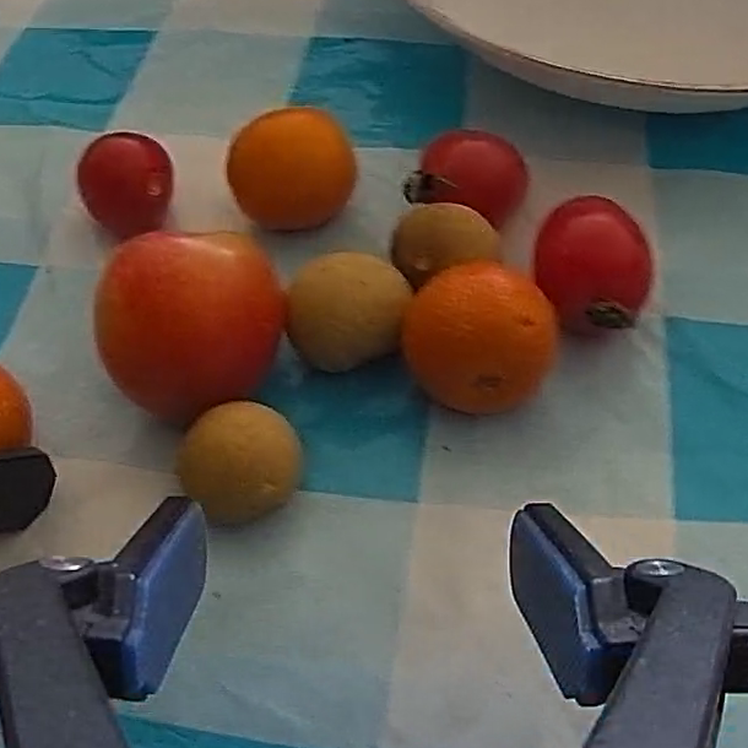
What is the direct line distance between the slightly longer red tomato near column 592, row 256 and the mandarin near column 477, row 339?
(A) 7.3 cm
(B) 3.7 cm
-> (B)
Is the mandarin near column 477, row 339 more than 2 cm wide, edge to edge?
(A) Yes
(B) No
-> (A)
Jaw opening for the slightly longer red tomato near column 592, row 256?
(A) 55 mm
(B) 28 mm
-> (B)
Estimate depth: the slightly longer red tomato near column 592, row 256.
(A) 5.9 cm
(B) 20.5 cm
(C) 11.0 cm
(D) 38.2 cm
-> (B)
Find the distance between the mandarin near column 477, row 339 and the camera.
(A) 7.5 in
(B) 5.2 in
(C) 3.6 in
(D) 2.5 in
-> (A)
